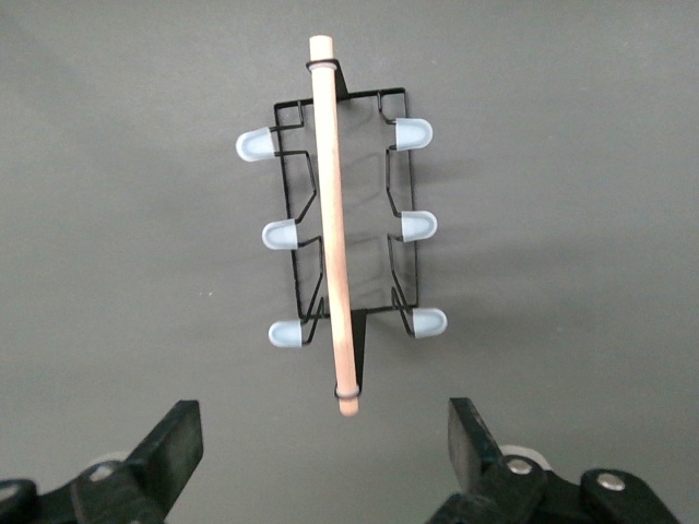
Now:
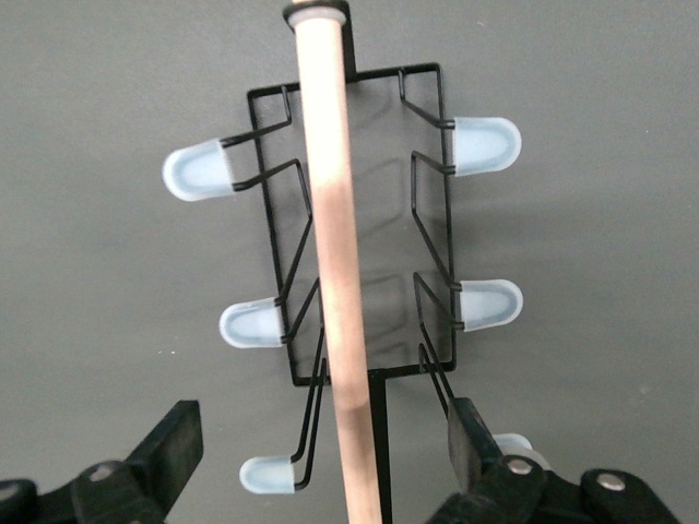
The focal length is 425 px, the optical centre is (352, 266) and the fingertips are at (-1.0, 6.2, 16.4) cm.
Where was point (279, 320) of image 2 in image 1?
[296, 233]
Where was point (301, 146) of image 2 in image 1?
[310, 143]
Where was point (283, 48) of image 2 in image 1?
[299, 75]
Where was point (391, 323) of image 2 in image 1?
[371, 274]
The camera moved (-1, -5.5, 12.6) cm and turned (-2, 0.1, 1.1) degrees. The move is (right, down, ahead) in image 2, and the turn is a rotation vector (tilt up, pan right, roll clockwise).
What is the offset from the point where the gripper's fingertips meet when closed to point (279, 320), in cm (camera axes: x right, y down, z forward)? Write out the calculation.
Match in image 1: (296, 233)
Lens distortion: small
Corrected for the turn = (296, 233) rotated by (2, -0.1, -1.1) degrees = (294, 219)
Shift in y = 219 - 320 = -101 px
Pixels from centre = 219 - 266 = -47 px
Depth = (focal length * move down - pixels from centre * move ahead) / shift = (425 * (-5.5) - (-47) * 12.6) / (-101) = (-2337.5 - (-592.2)) / (-101) = -1745.3 / (-101) = 17.3 cm
Right of the camera = (x - centre x) * depth / focal length = (279 - 352) * 17.3 / 425 = -3.0 cm
Down from the camera = (y - centre y) * depth / focal length = (320 - 266) * 17.3 / 425 = 2.2 cm
From the fingertips = (right, down, depth) - fingertips = (-3.0, 2.2, 17.3) - (-1.0, 6.2, 16.4) = (-2.0, -4.0, 0.9) cm
Between the fingers? no
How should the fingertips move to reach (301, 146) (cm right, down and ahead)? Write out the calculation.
Match in image 1: (310, 143)
Lens distortion: small, but there's too little parallax to triangulate reliably
Depth: about 30.2 cm
Right of the camera = (x - centre x) * depth / focal length = (301 - 352) * 30.2 / 425 = -3.6 cm
Down from the camera = (y - centre y) * depth / focal length = (146 - 266) * 30.2 / 425 = -8.5 cm
From the fingertips = (right, down, depth) - fingertips = (-3.6, -8.5, 30.2) - (-1.0, 6.2, 16.4) = (-2.6, -14.7, 13.8) cm
Between the fingers? no
